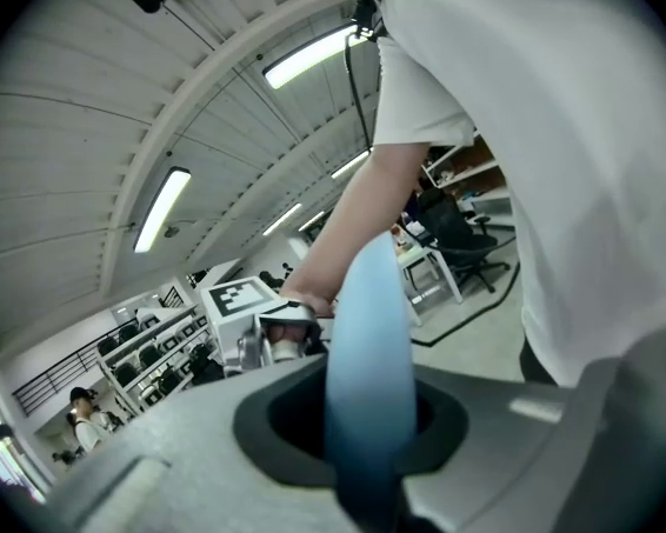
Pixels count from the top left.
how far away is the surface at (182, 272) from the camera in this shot Roughly 328 cm.
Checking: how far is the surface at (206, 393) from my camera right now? I'd estimate 5 cm.
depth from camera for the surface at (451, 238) 174 cm or so.
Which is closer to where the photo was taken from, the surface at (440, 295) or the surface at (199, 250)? The surface at (440, 295) is nearer.
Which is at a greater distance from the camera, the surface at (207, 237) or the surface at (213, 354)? The surface at (207, 237) sits farther back.
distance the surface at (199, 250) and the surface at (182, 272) 62 cm
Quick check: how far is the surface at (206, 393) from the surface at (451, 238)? Just about 220 cm.
